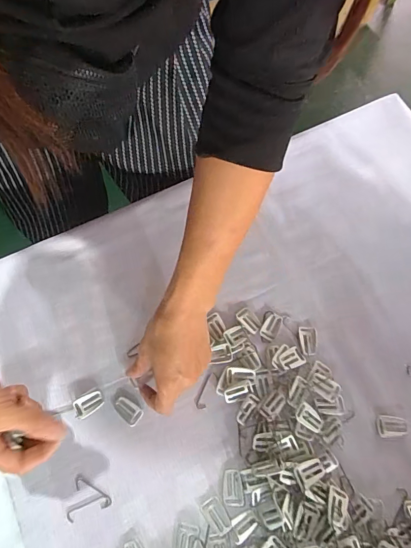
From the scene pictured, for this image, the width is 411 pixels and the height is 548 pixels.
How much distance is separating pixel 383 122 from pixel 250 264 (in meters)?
0.30

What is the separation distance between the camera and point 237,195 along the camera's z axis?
307 mm

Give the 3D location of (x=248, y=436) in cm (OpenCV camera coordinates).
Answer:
(4.4, 17.2, 40.8)

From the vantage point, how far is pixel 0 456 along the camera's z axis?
1.012ft

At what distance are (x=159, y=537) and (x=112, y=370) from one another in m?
0.17

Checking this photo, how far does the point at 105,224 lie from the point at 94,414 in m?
0.23

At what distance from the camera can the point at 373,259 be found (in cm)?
49.0

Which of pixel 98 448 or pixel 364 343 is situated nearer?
pixel 98 448

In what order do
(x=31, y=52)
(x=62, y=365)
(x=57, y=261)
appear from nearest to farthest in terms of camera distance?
(x=31, y=52), (x=62, y=365), (x=57, y=261)

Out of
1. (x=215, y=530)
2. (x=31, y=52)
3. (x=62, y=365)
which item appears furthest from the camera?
(x=62, y=365)

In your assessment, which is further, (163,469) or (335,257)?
(335,257)

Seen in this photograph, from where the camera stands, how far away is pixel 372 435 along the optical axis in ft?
1.38

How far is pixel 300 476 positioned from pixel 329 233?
284 mm

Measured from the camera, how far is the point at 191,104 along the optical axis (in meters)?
0.47

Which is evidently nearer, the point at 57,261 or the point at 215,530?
the point at 215,530

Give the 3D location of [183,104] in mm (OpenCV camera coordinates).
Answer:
(-28, -213, 468)

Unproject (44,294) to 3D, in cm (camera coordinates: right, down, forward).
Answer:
(-19.4, 2.5, 44.4)

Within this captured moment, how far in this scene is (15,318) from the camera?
1.427ft

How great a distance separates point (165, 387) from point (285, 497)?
165 millimetres

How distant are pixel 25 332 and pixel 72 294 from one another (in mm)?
67

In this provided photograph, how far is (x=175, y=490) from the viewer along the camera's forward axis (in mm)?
390

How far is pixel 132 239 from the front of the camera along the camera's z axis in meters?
0.47

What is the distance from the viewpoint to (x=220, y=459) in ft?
1.32
